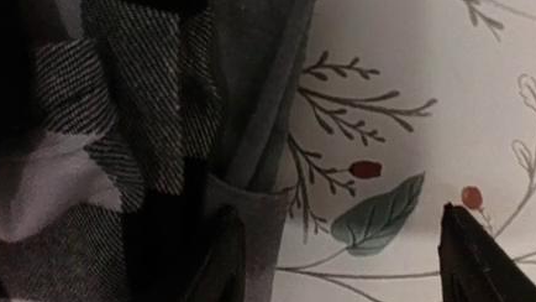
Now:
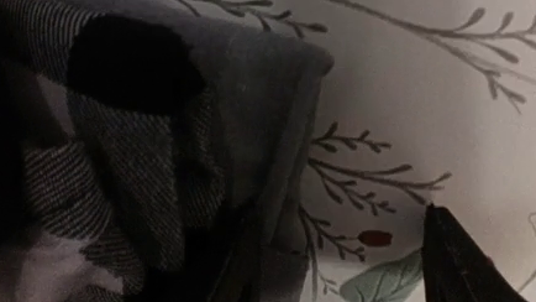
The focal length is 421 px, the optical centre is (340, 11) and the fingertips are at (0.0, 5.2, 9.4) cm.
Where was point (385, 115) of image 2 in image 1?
[374, 42]
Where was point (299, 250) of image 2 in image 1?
[289, 186]
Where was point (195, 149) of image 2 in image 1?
[196, 65]
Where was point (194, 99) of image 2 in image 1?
[196, 17]
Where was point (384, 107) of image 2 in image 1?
[373, 34]
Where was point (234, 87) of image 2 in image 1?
[232, 7]
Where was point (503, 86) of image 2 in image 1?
[482, 13]
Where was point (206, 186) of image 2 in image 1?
[203, 111]
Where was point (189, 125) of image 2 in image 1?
[191, 42]
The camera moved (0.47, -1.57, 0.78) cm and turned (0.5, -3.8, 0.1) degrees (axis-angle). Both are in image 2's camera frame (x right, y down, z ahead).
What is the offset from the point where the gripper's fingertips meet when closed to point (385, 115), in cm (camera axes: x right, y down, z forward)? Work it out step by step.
Match in image 1: (374, 42)
Lens distortion: small
With the camera's turn undone = (374, 42) rotated by (-0.5, 3.8, -0.1) degrees = (402, 46)
Disparity in y = 46 - 115 = -69 px
Pixels from centre = 46 - 11 = 35 px
Depth = (focal length * move down - pixels from centre * move ahead) / disparity = (421 * (-1.57) - 35 * 0.78) / (-69) = (-660.97 - 27.3) / (-69) = -688.27 / (-69) = 10.0 cm
Right of the camera = (x - centre x) * depth / focal length = (385 - 340) * 10.0 / 421 = 1.1 cm
Down from the camera = (y - centre y) * depth / focal length = (115 - 11) * 10.0 / 421 = 2.5 cm
Offset = (right, down, depth) - fingertips = (1.1, 2.5, 10.0) - (0.0, 5.2, 9.4) = (1.1, -2.7, 0.6) cm
Between the fingers? no
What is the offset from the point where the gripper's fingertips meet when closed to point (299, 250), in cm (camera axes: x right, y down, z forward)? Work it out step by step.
Match in image 1: (289, 186)
Lens distortion: too large to triangulate
Estimated depth ~ 10.3 cm
Right of the camera ~ -1.1 cm
Down from the camera ~ 6.6 cm
Offset = (right, down, depth) - fingertips = (-1.1, 6.6, 10.3) - (0.0, 5.2, 9.4) = (-1.1, 1.4, 0.9) cm
Between the fingers? maybe
